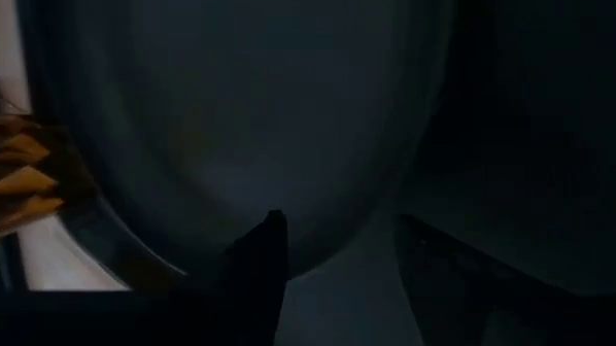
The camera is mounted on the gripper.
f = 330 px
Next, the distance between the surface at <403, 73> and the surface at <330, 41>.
approximately 1.4 in
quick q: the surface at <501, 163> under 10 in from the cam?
yes
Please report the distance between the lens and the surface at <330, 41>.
approximately 5.4 in
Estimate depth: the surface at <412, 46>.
approximately 4.7 in
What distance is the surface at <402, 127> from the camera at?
approximately 5.1 in
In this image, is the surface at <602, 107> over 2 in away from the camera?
yes
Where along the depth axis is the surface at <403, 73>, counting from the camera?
approximately 4.9 in
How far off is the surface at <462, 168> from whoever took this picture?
approximately 5.1 in
